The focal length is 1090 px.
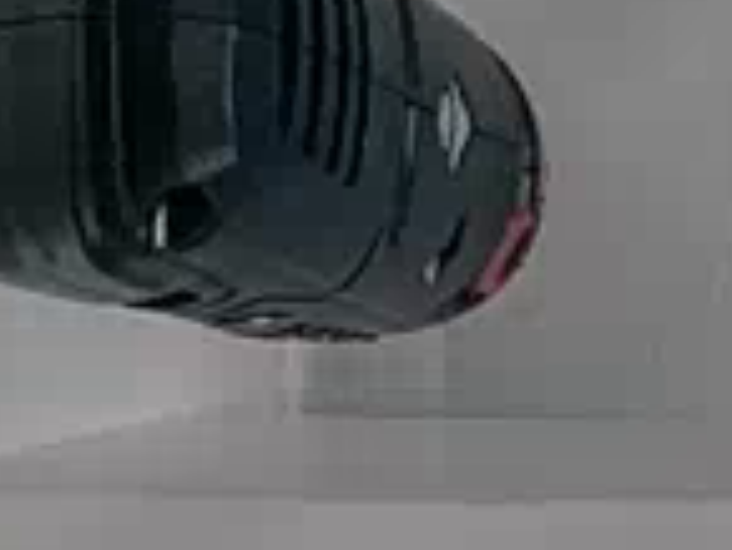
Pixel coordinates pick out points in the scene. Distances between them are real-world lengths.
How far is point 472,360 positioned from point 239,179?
746mm

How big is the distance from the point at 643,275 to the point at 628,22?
0.197 meters

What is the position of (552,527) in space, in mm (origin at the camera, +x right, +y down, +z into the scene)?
(44, 60, 254)

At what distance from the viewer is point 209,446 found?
397 mm

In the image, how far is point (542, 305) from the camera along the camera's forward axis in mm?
831

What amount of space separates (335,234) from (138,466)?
0.242 m

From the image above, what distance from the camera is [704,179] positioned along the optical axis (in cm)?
82.4

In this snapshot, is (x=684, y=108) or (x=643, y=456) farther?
(x=684, y=108)

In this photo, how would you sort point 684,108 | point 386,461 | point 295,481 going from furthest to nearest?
point 684,108
point 386,461
point 295,481

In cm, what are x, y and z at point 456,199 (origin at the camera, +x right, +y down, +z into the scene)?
(1.1, -0.9, 13.3)

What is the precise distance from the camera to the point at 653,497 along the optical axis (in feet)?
0.867

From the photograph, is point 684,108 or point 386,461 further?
point 684,108

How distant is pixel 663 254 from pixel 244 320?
0.741m

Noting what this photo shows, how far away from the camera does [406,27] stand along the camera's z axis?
12.3 centimetres

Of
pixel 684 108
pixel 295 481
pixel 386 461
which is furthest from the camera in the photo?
pixel 684 108

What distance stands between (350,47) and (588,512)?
173 millimetres

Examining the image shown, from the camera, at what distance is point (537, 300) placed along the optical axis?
2.729 ft

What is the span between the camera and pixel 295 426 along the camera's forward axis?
1.579ft

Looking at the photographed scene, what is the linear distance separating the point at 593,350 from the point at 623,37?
244 millimetres

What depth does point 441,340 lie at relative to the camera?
838 millimetres

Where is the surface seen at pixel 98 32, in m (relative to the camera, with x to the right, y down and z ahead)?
(-0.022, -0.020, 0.091)

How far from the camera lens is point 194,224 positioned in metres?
0.097

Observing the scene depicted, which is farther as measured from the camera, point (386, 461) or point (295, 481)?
point (386, 461)
